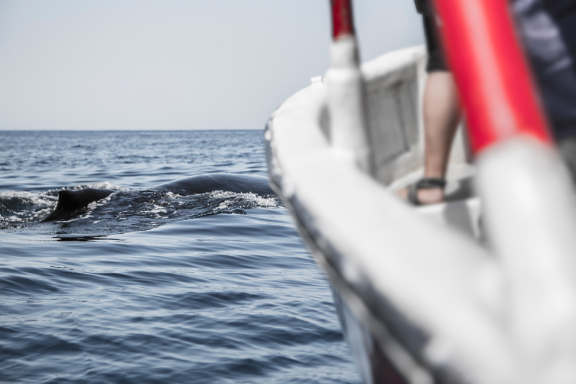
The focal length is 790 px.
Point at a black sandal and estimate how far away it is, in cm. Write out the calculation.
Pixel: (424, 186)
Opposite edges: (408, 196), (443, 178)
Size in pixels = √((443 − 408)² + (196 − 178)²) = 39 px
Physical size ≈ 15.4 cm
Depth = focal length × physical size / size in pixels = 790 × 15.4 / 39 = 311.9 cm
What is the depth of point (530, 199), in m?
1.794
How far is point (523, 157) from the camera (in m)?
1.806
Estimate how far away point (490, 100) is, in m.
1.825
